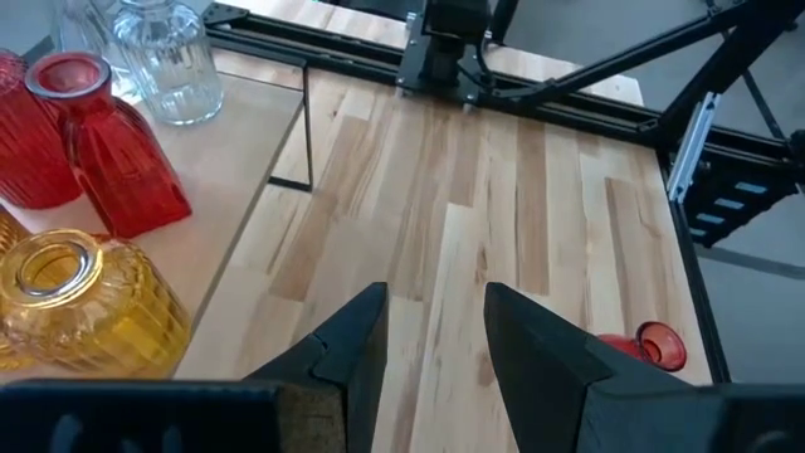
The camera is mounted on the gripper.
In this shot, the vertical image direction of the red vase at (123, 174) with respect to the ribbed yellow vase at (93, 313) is up.
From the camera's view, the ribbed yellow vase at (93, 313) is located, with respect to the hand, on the left.
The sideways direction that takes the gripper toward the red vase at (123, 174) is left.
